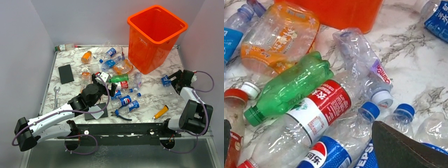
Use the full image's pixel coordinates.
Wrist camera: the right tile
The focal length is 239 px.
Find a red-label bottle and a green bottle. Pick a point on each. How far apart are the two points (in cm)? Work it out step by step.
Red-label bottle: pixel (319, 108), depth ≈ 34.6 cm
Green bottle: pixel (292, 87), depth ≈ 37.7 cm
Difference in the image plane ≈ 5.3 cm
Depth difference = 37.7 - 34.6 = 3.1 cm
Straight-line distance = √(difference in the image plane² + depth difference²) = √(5.3² + 3.1²) = 6.1 cm
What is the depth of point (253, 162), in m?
0.320
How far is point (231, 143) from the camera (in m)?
0.324
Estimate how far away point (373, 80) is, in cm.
41.6
